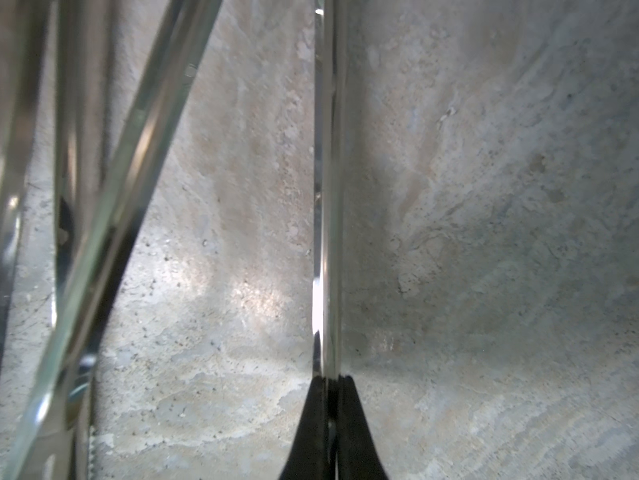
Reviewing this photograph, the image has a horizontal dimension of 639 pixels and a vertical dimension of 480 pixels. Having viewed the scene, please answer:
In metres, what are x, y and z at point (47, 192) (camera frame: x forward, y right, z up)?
(0.108, -0.104, 0.017)

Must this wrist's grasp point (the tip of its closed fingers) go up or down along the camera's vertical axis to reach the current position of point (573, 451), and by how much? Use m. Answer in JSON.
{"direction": "down", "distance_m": 0.041}

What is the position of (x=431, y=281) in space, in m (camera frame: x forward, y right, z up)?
(0.107, 0.046, -0.016)

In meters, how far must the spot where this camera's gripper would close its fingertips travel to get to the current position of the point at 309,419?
0.023

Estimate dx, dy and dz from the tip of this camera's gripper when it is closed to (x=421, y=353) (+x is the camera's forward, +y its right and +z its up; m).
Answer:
(0.017, 0.039, 0.005)

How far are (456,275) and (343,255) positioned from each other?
46mm

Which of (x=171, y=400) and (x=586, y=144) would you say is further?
(x=171, y=400)

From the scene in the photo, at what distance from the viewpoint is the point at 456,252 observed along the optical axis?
10.5 centimetres

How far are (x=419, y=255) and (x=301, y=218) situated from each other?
0.159ft

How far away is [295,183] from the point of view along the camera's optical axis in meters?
0.103

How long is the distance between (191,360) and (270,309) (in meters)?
0.042

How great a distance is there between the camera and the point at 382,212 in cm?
10.3

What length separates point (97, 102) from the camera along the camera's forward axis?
10.1 centimetres

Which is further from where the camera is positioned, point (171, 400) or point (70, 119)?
point (171, 400)

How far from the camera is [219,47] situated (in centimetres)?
9.5

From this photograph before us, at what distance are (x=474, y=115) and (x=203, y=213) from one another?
0.107 m

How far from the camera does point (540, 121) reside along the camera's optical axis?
0.094 m

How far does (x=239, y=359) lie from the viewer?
0.387 ft

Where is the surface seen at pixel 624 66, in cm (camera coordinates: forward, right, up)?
(8.9, 10.7, 5.7)

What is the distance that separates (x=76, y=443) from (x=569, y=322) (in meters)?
0.226

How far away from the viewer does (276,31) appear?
93 mm

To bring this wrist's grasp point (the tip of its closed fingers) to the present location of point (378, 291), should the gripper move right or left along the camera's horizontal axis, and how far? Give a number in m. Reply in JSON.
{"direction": "right", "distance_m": 0.020}

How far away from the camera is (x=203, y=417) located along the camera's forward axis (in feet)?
0.409

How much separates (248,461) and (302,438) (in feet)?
0.272
